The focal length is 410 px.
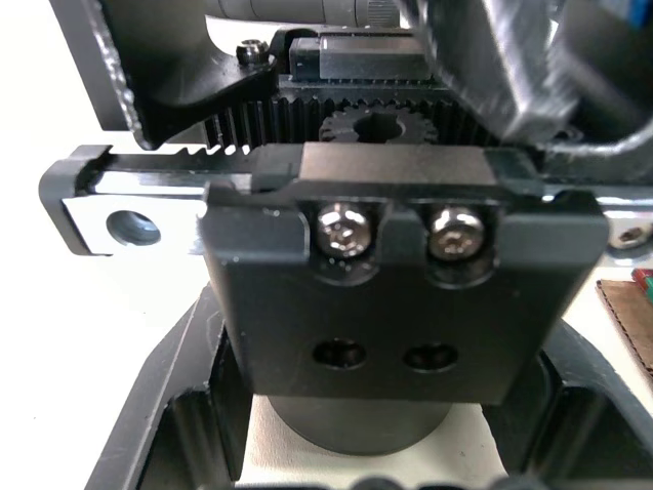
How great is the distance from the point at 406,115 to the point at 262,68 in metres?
0.03

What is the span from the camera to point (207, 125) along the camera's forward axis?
7.1cm

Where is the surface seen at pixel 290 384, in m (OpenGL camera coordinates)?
(-0.006, -0.022, -0.063)

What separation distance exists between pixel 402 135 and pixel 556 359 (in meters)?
0.04

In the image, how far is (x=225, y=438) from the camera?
6.8cm

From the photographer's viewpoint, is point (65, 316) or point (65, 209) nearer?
point (65, 209)

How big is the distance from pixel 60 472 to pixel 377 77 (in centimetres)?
10.2

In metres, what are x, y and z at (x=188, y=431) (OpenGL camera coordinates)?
(-0.022, -0.029, -0.063)

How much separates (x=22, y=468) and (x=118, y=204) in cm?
6.7

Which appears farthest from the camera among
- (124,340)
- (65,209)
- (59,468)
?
(124,340)

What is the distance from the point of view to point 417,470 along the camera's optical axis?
0.09m

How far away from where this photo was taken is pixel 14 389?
9.6 cm

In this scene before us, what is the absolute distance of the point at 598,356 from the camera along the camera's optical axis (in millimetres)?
68

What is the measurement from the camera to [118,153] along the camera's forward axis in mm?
65

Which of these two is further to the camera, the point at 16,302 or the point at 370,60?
the point at 16,302

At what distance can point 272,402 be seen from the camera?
92 millimetres

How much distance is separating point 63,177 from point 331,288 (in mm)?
44

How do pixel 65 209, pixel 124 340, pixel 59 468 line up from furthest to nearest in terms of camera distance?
pixel 124 340 > pixel 59 468 > pixel 65 209

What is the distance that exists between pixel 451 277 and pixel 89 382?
0.300ft

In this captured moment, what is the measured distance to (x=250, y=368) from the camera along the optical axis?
0.06m

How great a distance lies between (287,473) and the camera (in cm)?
8.2

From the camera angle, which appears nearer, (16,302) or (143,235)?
(143,235)

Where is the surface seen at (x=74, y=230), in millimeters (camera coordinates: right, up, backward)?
(-40, 2, -63)
